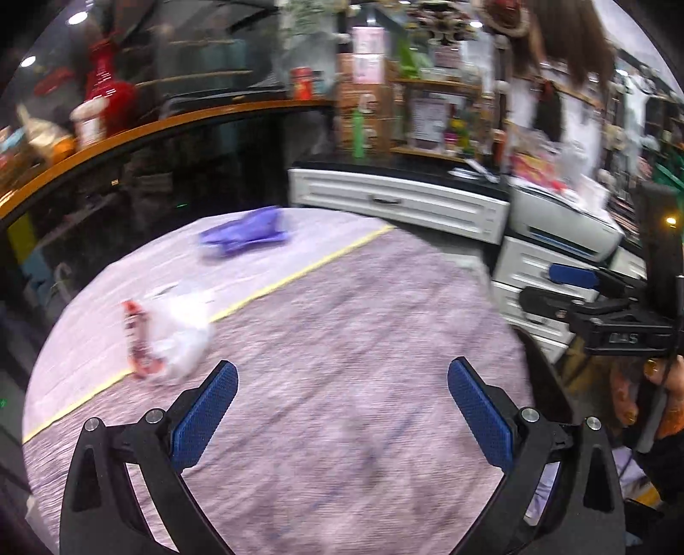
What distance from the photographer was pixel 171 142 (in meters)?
1.412

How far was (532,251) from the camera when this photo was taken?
681mm

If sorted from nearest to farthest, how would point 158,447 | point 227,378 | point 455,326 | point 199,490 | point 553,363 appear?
point 158,447 < point 227,378 < point 199,490 < point 455,326 < point 553,363

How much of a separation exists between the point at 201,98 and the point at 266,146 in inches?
32.25

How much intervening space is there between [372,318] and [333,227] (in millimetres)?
252

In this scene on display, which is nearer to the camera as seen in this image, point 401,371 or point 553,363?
point 401,371

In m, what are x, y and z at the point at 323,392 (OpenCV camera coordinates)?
(-0.018, 0.098, 0.229)

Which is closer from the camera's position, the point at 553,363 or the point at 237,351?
the point at 237,351

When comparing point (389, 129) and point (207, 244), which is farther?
point (389, 129)

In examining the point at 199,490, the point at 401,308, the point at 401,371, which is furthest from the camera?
the point at 401,308

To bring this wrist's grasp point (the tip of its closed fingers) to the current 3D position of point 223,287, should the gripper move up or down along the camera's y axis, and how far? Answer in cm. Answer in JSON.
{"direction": "up", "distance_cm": 3.4}

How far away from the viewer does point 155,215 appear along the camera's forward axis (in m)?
1.592

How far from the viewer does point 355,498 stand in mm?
150

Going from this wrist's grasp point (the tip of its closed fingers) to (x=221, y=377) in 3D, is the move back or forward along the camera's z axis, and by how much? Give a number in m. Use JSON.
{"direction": "back", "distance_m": 0.036}

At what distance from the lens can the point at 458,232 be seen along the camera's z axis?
782 millimetres

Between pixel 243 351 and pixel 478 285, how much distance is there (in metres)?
0.325

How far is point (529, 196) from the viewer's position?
22.49 inches

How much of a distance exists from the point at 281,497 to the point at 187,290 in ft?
1.048

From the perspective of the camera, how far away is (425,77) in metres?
0.703

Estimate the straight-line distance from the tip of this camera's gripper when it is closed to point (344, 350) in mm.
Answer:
141

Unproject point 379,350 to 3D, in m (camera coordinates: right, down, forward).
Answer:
(0.039, 0.066, 0.266)

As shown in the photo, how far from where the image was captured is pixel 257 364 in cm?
25.3

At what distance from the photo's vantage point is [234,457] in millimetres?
173

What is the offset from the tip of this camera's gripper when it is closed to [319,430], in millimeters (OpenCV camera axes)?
(-20, 87, 68)

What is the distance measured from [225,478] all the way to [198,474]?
2.7 centimetres

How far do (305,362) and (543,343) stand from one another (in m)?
1.023

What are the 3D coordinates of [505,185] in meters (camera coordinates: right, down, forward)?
(0.526, -0.326, 0.683)
